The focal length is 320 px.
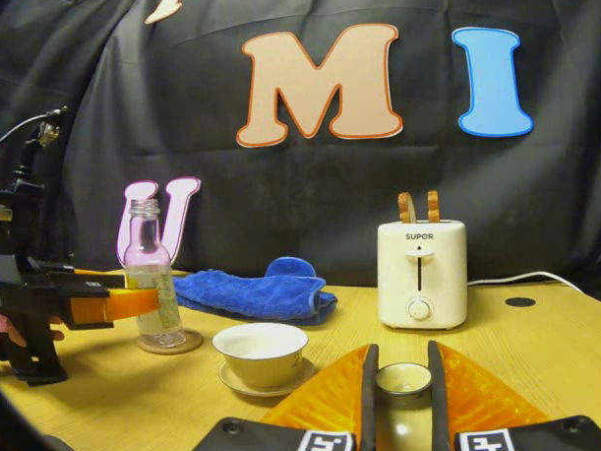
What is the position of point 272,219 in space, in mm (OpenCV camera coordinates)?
(-68, -17, 766)

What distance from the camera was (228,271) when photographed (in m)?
0.835

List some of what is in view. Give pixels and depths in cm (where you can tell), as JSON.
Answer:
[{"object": "teacup lid", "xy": [402, 380]}, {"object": "bottle", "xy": [152, 277], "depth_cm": 36.0}]

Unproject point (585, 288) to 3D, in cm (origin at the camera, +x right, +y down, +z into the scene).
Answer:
(59.6, 17.2, 46.6)

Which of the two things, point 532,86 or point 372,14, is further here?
point 372,14

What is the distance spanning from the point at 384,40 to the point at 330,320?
2.237 feet

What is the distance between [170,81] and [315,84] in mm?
496

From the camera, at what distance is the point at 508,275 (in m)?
0.555

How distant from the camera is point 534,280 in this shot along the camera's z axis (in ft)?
1.743

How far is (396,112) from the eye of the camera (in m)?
0.617

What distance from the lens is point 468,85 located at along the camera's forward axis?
21.58 inches

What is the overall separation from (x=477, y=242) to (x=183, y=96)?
0.881 meters

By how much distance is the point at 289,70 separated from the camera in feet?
2.244

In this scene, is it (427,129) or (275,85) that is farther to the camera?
(275,85)

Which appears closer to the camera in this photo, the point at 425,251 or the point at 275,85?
the point at 425,251

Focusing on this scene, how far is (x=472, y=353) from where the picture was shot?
300mm

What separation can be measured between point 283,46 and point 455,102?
454mm

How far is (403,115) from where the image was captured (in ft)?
2.008
